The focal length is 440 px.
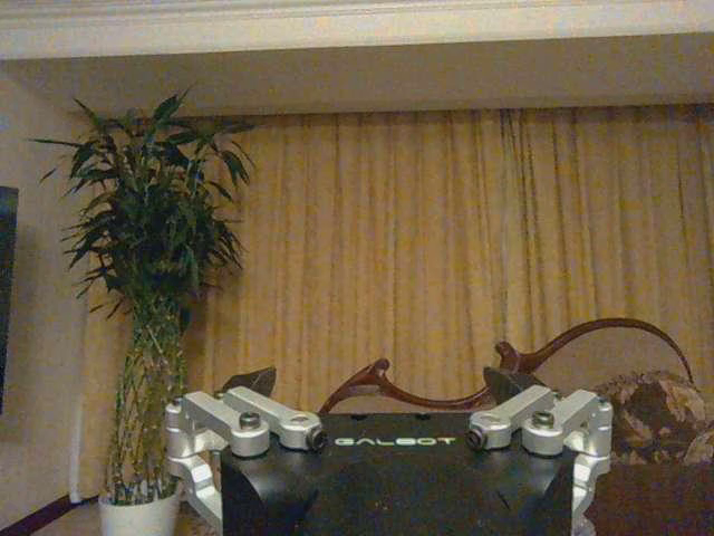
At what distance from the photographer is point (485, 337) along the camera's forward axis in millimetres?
2490

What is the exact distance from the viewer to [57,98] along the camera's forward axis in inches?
92.99

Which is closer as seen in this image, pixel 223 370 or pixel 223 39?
pixel 223 39

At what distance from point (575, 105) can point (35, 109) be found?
9.693ft

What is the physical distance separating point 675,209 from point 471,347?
4.745ft

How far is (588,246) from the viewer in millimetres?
2543

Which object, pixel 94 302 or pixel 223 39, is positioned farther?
pixel 94 302

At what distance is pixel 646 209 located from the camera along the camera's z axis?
255.0 centimetres

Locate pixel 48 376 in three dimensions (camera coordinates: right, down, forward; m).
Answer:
(-1.677, 0.564, 2.354)

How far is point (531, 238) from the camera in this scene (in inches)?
100.43

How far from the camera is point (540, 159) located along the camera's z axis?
2.62 meters

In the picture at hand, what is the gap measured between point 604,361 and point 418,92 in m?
1.61

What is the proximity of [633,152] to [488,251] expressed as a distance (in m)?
1.07

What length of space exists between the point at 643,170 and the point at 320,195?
1.92m

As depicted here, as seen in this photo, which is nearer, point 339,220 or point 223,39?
point 223,39

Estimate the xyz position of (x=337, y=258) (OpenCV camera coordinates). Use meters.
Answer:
(-0.124, -0.085, 2.605)

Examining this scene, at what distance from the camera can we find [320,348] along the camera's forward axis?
2.57 meters

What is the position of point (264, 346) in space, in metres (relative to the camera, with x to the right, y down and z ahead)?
(-0.549, 0.434, 2.579)

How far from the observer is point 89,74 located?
6.952ft

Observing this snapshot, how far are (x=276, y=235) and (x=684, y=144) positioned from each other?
2492mm

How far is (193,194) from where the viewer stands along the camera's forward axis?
2.06m
